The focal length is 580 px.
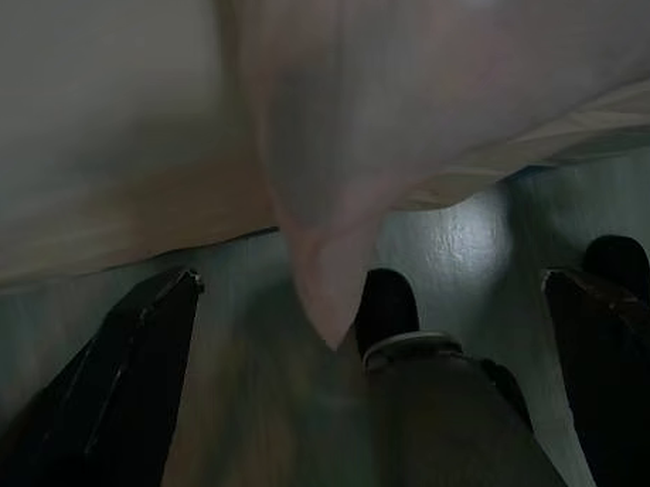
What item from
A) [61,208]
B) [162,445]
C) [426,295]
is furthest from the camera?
[426,295]

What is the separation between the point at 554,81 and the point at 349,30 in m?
0.04

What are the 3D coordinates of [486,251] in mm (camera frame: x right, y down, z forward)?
(176, 8, 631)

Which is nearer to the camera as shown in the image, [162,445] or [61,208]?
[162,445]

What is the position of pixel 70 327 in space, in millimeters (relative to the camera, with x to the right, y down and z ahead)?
(-289, 95, 663)

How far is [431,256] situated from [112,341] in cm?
57.3

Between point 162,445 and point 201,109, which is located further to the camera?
point 201,109

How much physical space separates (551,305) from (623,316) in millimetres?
27

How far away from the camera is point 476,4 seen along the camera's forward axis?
0.311ft

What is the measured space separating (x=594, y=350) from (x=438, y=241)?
546 millimetres

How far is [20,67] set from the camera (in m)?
0.23

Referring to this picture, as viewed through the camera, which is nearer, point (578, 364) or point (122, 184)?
point (578, 364)

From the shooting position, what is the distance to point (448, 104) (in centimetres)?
10.2

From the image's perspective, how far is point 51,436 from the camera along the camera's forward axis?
0.07m

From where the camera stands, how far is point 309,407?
2.139ft

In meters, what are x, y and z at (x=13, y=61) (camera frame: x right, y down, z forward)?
(-0.122, -0.071, 0.225)

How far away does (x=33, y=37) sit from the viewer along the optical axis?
0.22 m

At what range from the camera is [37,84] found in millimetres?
225

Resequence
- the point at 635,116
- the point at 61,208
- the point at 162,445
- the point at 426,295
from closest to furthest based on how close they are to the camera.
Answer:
1. the point at 162,445
2. the point at 635,116
3. the point at 61,208
4. the point at 426,295

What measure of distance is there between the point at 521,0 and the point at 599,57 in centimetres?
1.8

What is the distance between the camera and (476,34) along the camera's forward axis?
0.10 meters

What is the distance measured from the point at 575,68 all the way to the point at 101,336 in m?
0.09

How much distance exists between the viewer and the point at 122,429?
7.4 centimetres
